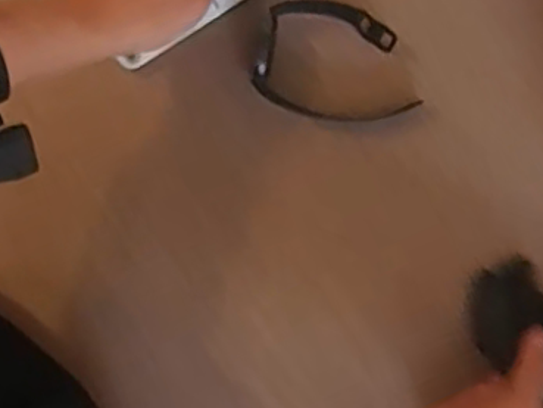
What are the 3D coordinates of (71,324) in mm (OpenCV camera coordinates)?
(-130, 78, 552)

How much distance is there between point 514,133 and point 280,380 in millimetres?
225

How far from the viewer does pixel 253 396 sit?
548mm

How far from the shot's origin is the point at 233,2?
1.830 ft

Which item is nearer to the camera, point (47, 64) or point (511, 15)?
point (47, 64)

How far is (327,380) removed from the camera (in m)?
0.547

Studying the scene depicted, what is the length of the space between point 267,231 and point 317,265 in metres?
0.040

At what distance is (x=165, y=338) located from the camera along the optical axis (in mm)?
550

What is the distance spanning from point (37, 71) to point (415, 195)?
0.824ft

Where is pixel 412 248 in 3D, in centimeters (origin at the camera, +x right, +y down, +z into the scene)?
(9.2, 2.9, 54.8)

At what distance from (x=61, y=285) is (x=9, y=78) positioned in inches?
6.31

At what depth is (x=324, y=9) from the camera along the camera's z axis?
1.858 ft

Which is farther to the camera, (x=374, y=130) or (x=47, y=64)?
(x=374, y=130)

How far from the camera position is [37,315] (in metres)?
0.552

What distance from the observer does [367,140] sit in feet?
1.826

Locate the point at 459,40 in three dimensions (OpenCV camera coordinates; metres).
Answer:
(0.130, -0.113, 0.572)

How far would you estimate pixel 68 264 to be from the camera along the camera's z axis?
0.555 metres

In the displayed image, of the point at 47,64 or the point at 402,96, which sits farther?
the point at 402,96

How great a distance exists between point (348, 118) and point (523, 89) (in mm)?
122

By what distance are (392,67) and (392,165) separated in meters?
0.069

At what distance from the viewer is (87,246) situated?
0.556m
